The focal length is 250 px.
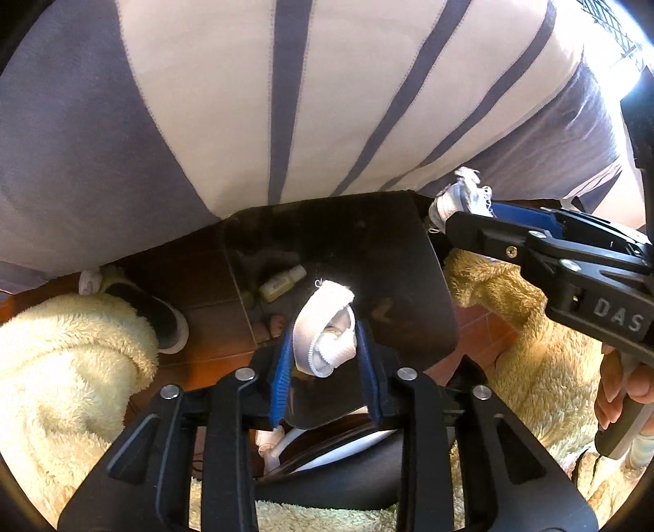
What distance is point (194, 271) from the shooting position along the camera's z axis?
0.376 meters

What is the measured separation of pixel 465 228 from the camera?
0.107m

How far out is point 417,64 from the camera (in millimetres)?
69

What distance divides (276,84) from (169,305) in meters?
0.390

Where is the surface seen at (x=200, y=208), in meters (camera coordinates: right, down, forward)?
(-0.080, -0.035, 0.141)

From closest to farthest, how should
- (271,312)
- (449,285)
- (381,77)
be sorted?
1. (381,77)
2. (271,312)
3. (449,285)

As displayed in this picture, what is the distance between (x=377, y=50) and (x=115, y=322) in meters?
0.303

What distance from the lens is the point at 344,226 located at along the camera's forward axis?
0.717 ft

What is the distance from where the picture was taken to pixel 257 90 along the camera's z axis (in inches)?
2.66

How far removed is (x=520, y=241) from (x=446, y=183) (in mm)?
149

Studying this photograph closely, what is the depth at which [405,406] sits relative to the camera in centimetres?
6.6

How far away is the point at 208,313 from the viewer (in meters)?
0.374

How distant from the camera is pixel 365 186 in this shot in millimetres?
193

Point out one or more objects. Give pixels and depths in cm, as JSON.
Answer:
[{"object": "dark bin", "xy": [409, 254], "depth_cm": 23.1}, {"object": "small yellowish bottle", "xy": [282, 282], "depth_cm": 19.7}, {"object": "white rolled cloth scrap", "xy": [327, 327], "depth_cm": 11.4}, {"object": "red-brown tile floor", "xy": [213, 327], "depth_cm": 37.3}]

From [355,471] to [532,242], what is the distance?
9.61 inches

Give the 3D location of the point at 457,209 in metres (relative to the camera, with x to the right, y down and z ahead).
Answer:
(0.077, -0.033, 0.133)

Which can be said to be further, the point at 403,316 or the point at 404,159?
the point at 403,316

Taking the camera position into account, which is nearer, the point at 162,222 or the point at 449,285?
the point at 162,222
